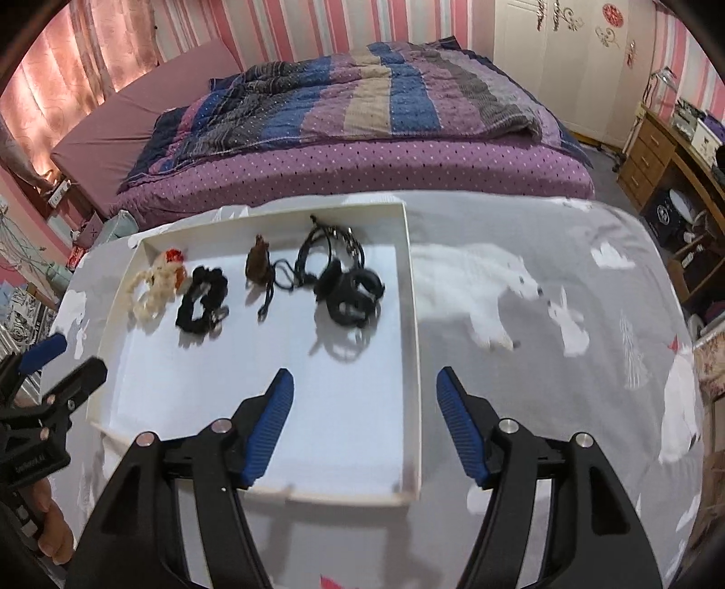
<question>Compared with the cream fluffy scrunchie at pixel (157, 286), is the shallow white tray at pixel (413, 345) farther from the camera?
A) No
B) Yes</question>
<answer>A</answer>
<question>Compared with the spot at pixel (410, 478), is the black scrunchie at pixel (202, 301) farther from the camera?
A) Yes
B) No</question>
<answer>A</answer>
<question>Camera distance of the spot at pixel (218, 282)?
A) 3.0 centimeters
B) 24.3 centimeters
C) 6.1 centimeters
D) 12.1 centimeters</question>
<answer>B</answer>
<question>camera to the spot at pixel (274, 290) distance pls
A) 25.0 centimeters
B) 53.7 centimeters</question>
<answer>A</answer>
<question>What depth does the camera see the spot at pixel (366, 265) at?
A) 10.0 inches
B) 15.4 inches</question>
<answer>A</answer>
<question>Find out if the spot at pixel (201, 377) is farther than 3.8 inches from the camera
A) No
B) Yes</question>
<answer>B</answer>
